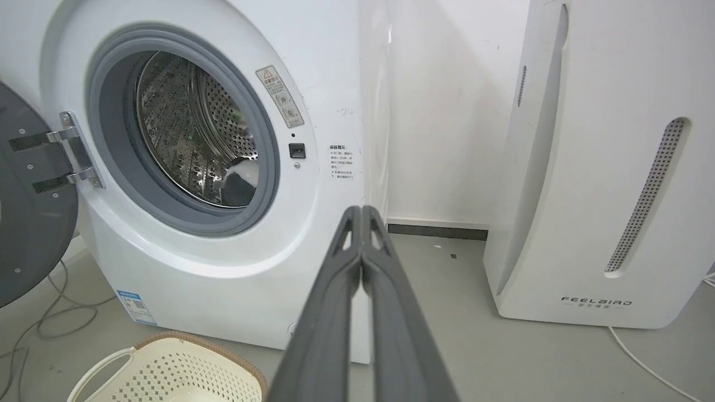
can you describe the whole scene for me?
a white front-loading washing machine stands on a grey floor with its round door open and something white and dark inside the drum. a cream basket with holes sits on the floor in front of it, and a white appliance with a slotted grille is off to the right. dark gripper fingers reach in from the bottom of the view.

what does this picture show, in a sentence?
a gripper facing an open front-loading washer, with a basket on the floor and a white appliance off to the right.

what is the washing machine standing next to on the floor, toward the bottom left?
a cream basket with a handle is on the floor right by it.

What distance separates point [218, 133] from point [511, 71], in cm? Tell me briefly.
From point [218, 133] to point [511, 71] it is 77.0 centimetres.

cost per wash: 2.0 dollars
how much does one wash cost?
2.0 dollars

